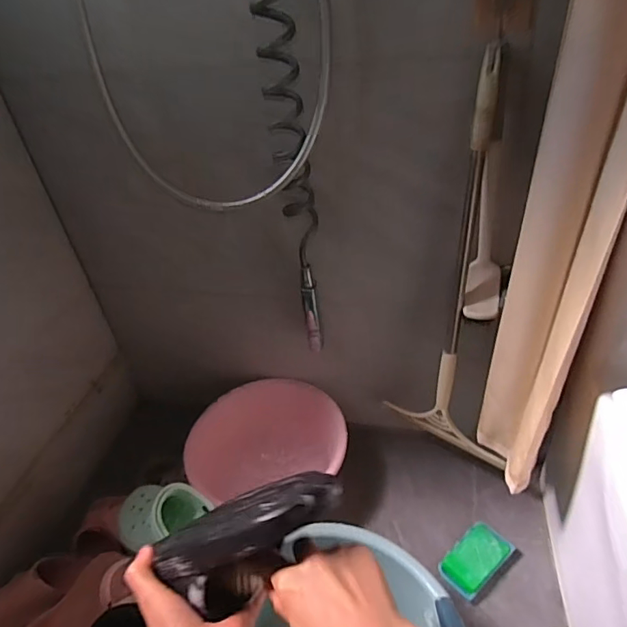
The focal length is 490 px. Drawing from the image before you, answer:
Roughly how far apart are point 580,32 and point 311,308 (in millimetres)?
536

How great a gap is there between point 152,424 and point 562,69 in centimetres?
102.1

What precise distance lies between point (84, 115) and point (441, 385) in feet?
2.39

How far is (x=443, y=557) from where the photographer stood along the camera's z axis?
844 mm

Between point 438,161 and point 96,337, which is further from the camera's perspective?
point 96,337

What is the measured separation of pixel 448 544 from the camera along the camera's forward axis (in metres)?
0.86

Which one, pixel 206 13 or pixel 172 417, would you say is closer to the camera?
pixel 206 13

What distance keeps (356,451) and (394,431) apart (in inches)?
3.54

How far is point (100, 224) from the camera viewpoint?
90.6 centimetres

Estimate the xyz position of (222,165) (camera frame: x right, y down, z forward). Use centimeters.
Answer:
(-14.0, -22.9, 76.0)

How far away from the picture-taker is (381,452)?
100.6 centimetres

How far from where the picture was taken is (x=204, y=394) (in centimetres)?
112.6

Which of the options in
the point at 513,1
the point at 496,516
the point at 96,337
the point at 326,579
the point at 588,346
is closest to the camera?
the point at 326,579

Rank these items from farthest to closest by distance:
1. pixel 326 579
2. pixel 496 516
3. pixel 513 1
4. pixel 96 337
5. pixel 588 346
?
pixel 96 337 → pixel 496 516 → pixel 588 346 → pixel 513 1 → pixel 326 579

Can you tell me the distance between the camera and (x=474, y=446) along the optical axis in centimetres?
86.5

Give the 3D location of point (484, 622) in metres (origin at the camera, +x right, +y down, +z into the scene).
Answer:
(0.267, 0.483, 0.776)

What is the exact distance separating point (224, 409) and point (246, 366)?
0.346 feet

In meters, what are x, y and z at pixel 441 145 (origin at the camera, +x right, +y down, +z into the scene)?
(0.179, -0.235, 0.689)

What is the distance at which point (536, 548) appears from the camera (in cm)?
85.8

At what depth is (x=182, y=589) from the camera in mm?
410

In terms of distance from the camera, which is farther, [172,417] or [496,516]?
[172,417]

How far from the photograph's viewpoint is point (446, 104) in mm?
653

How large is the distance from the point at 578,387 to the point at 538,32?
1.489 feet
